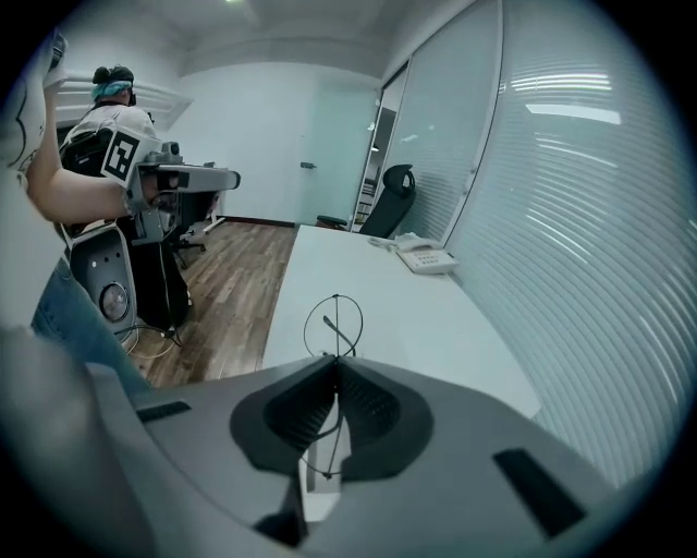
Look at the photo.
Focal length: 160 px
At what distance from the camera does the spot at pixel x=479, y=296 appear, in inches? It's 19.1 inches away.
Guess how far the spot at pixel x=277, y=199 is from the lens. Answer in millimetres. That's 2414 millimetres.
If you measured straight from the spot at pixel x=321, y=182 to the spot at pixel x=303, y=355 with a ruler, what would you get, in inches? I get 103.9 inches.
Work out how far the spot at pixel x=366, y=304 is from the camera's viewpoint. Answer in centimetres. About 37.5 centimetres from the camera.
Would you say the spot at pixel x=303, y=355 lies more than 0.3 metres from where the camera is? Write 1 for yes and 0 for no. 0
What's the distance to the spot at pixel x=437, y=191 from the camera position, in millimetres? Looks like 741 millimetres.
